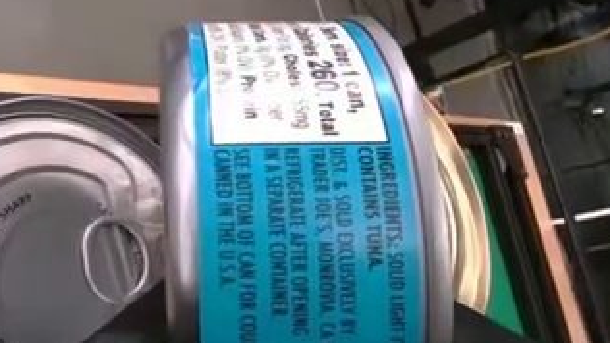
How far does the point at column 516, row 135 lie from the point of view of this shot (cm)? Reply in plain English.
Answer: From where the picture was taken, the point at column 516, row 135 is about 73.0 centimetres away.
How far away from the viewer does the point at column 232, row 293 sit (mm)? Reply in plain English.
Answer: From the viewpoint of this photo, the point at column 232, row 293 is 73 millimetres away.
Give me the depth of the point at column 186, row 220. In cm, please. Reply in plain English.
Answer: The camera is separated from the point at column 186, row 220 by 7.3 centimetres.
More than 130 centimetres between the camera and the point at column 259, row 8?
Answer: Yep.
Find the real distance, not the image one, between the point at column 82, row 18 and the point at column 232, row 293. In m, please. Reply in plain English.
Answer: The straight-line distance between the point at column 82, row 18 and the point at column 232, row 293 is 1.384 metres.
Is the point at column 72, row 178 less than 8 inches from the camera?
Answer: Yep.
